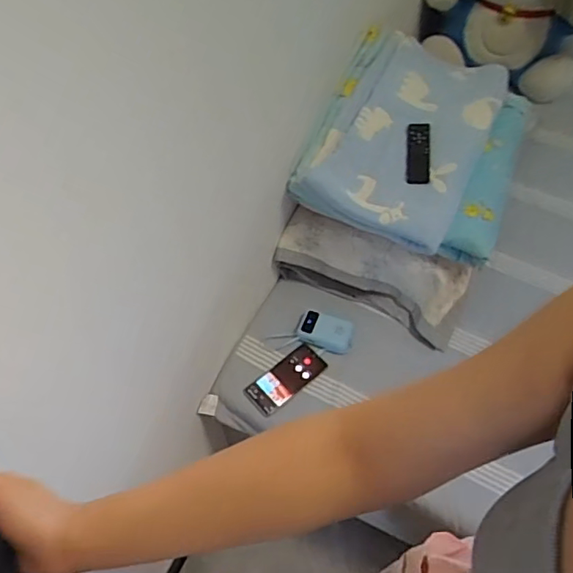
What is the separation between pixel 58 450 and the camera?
1021 millimetres

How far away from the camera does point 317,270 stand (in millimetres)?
1160

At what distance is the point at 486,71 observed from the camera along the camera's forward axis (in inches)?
43.40

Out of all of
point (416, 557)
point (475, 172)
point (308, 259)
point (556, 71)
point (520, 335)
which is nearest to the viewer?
point (520, 335)

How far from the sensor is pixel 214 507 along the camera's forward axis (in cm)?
40.5

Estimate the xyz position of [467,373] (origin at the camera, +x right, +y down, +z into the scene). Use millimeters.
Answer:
(124, 59, 382)

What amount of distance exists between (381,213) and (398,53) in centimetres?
34.7

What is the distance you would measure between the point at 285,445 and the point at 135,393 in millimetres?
725

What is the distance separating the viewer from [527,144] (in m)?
1.210

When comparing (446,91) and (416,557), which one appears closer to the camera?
(416,557)

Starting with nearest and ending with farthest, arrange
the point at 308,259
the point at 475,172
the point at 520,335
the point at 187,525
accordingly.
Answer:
the point at 520,335, the point at 187,525, the point at 475,172, the point at 308,259

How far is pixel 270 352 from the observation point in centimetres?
111.2

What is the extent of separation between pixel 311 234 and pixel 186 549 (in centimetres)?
77.5

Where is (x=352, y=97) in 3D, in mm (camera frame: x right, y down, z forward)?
(120, -347, 1022)

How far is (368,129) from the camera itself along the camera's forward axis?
1022 millimetres

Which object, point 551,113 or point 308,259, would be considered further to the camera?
point 551,113

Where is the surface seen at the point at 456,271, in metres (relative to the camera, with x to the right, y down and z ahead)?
(0.325, -0.029, 1.064)

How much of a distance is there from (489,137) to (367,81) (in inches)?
9.74

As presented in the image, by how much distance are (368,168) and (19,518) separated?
77.7 cm

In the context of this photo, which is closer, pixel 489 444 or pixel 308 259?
pixel 489 444

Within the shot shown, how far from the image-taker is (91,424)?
3.417 feet

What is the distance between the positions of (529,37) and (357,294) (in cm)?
76.6

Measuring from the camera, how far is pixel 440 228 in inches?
38.26
